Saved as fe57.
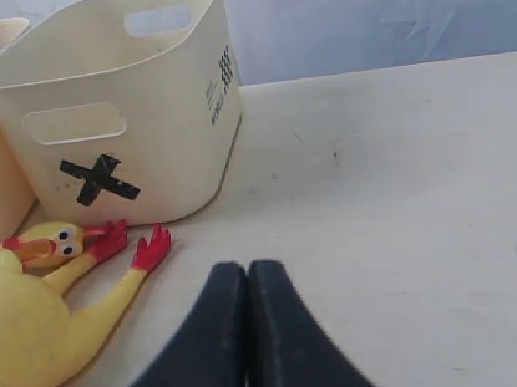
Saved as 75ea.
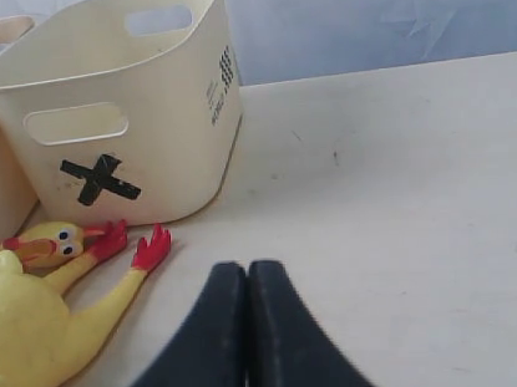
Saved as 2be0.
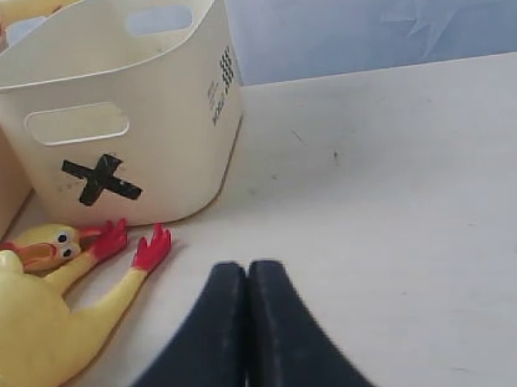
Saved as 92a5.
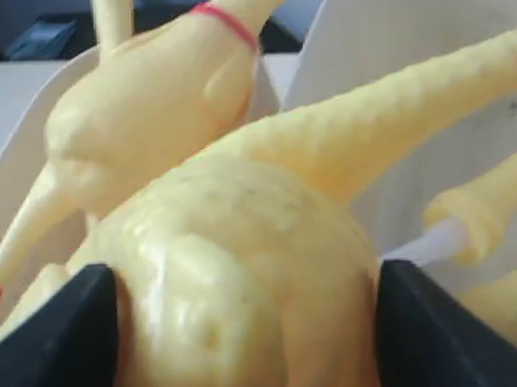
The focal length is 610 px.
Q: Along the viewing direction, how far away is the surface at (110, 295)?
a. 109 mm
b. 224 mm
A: a
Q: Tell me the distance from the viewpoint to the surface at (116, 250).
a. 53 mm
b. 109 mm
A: b
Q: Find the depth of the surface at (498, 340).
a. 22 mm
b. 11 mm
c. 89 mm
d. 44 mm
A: c
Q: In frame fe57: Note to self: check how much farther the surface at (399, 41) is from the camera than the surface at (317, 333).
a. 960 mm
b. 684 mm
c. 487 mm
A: b
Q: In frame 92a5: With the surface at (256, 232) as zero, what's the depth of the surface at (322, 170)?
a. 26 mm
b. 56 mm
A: a
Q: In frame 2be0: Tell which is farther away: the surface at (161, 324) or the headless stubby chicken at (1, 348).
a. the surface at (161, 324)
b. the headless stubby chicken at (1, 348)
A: a
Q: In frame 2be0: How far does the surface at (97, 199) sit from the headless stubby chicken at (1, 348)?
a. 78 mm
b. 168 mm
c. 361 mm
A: b
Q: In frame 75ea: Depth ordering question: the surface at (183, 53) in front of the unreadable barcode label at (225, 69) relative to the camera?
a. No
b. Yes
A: b
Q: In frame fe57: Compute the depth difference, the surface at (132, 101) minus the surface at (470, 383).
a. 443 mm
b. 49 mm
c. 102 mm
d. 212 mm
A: c
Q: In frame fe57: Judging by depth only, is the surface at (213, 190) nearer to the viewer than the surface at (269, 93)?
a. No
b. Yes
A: b
